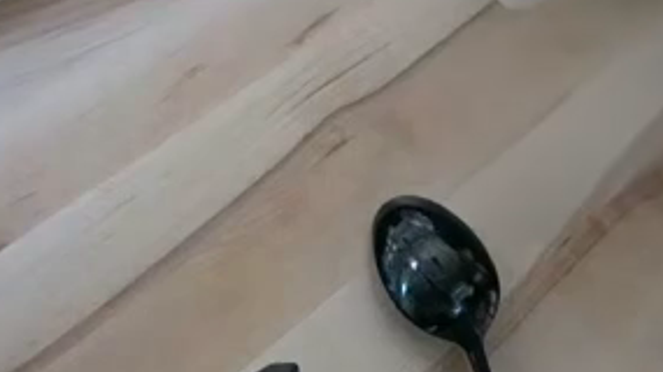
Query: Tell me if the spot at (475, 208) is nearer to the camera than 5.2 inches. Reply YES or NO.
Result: NO
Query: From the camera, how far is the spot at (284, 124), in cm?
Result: 30.8
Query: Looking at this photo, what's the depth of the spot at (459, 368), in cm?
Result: 27.1
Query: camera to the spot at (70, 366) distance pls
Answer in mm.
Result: 261
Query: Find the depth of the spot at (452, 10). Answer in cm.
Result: 33.9
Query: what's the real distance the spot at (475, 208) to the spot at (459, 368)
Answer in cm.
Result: 6.6
